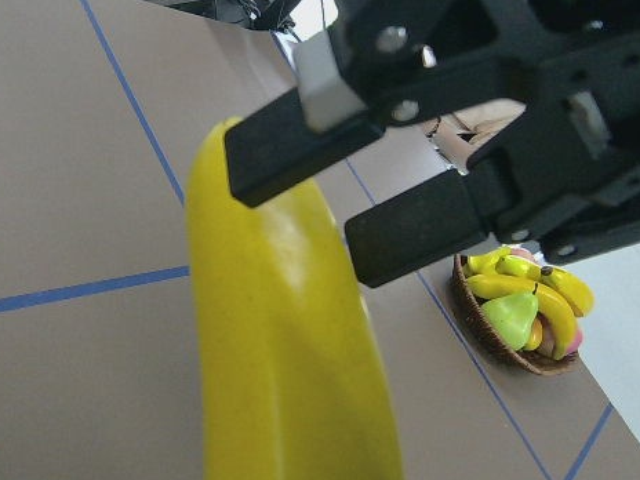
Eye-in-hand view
The green fruit at (512,313) measures eight centimetres across.
The distance between the lens and the green fruit at (512,313) is ninety-four centimetres.
The estimated depth of the woven basket from the camera is ninety-nine centimetres.
